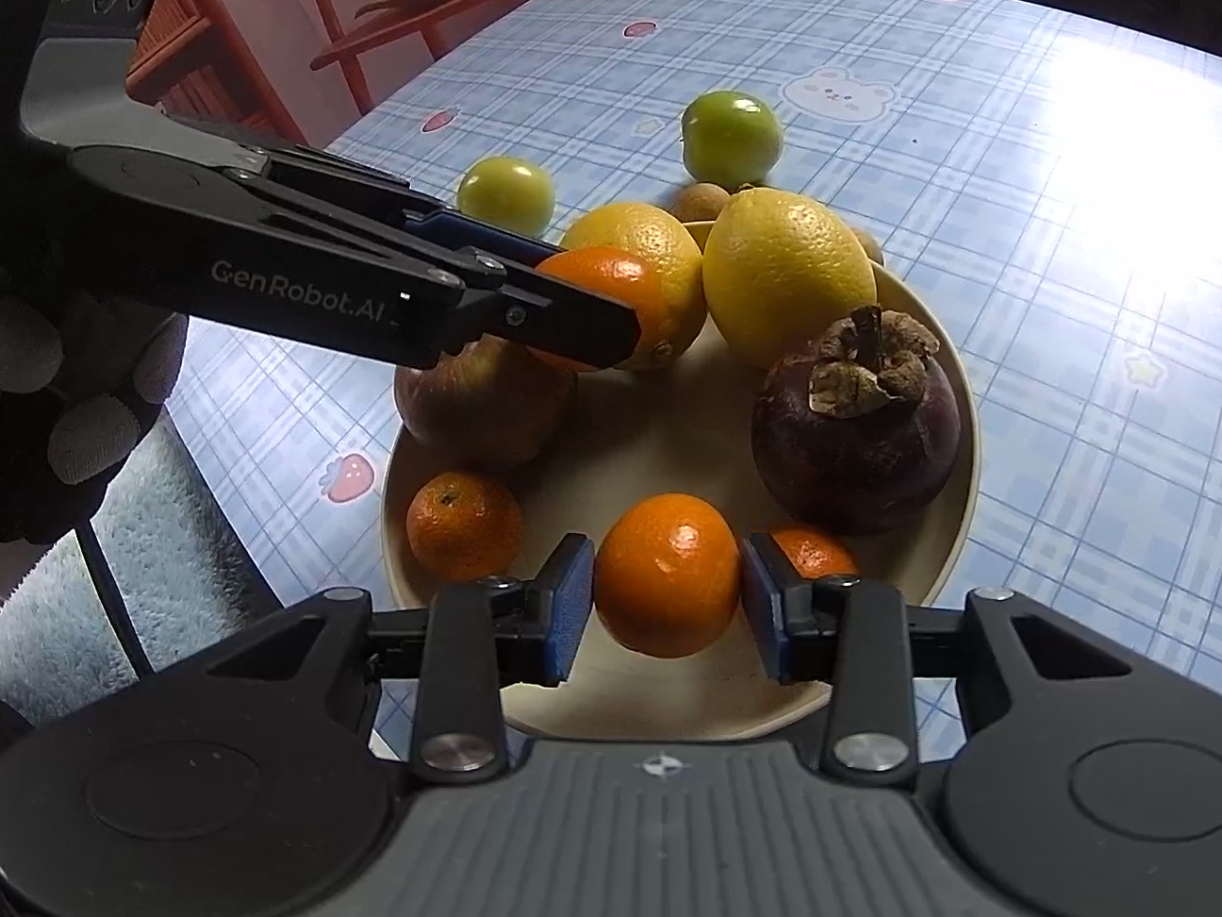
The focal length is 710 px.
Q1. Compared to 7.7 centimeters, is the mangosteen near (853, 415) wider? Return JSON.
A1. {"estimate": false}

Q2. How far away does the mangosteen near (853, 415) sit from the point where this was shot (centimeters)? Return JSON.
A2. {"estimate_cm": 17.4}

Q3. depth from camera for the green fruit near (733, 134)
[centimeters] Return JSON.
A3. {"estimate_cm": 30.6}

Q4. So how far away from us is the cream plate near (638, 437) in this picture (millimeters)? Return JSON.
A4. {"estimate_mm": 252}

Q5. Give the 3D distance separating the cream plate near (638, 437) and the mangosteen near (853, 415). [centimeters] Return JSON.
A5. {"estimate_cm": 9.7}

